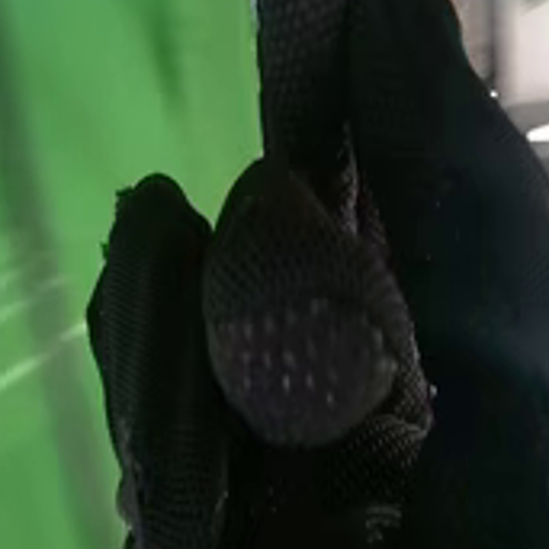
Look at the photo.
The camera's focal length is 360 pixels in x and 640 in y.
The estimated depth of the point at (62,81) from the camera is 98 centimetres.
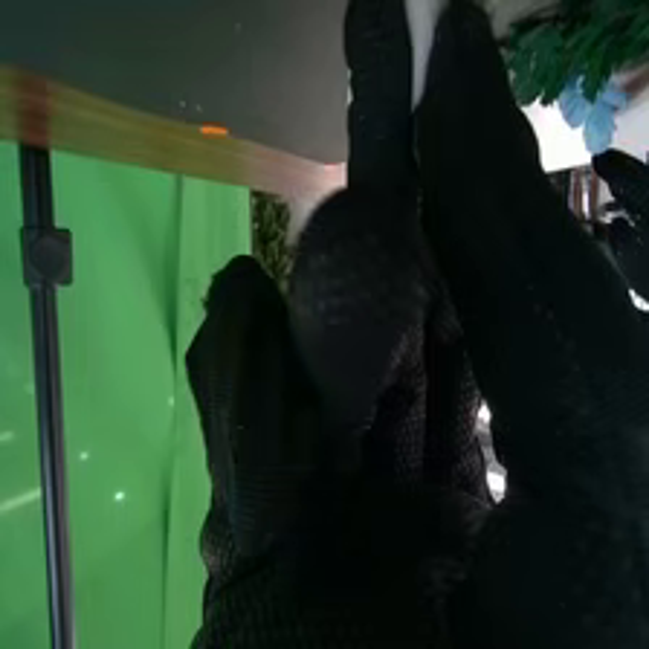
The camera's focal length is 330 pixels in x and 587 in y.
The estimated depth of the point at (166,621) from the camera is 127 centimetres.
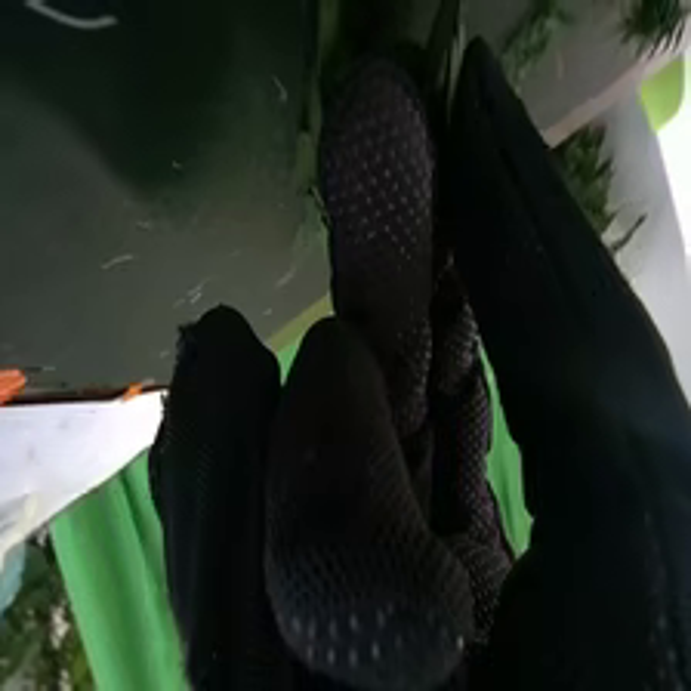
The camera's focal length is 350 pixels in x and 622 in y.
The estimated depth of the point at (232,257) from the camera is 14 centimetres.
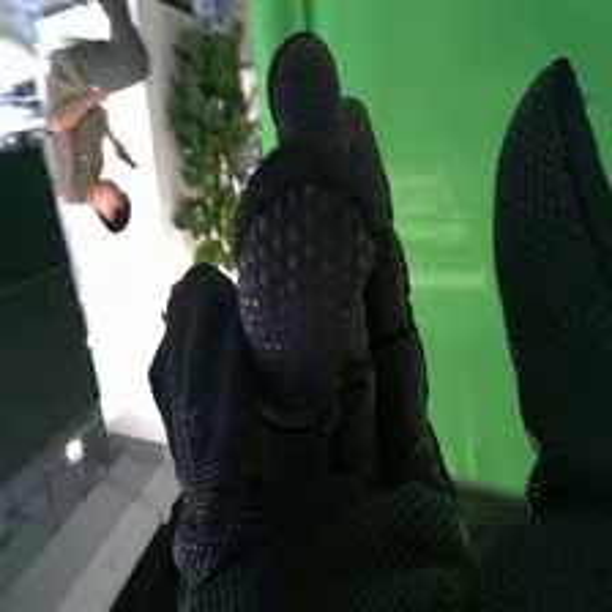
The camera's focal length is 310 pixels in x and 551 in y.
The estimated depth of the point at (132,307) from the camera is 289 centimetres.
